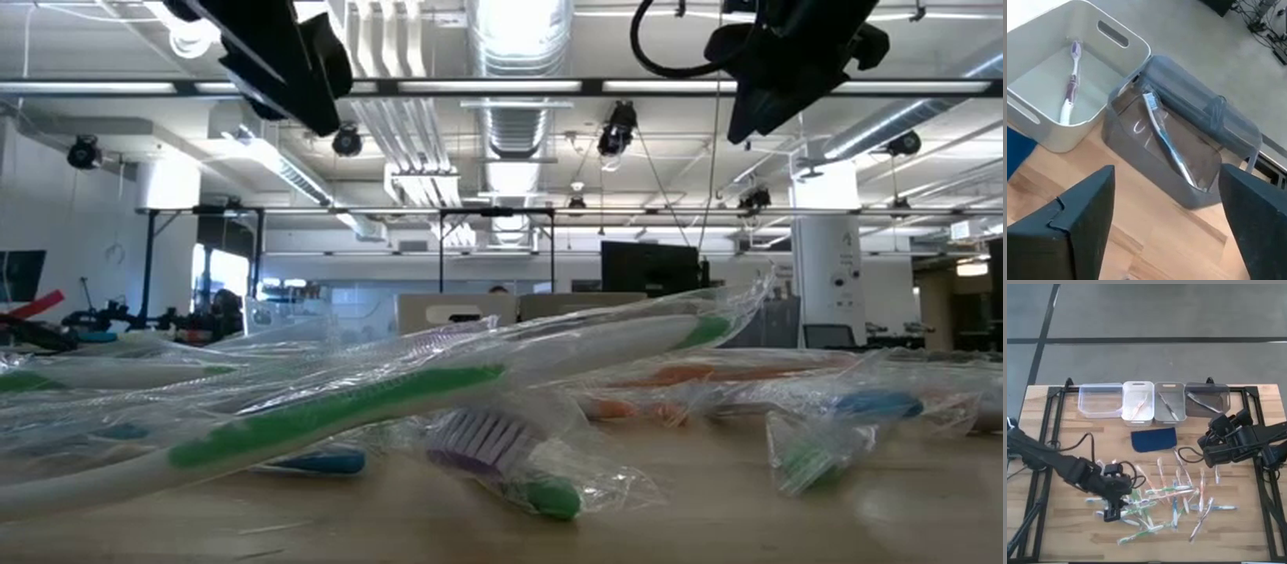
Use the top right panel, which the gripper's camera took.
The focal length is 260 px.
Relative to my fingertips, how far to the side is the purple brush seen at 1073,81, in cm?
left by 12.2cm
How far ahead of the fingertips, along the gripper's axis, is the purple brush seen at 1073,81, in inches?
roughly 11.4in
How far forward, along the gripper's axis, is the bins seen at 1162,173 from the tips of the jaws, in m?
roughly 0.192m
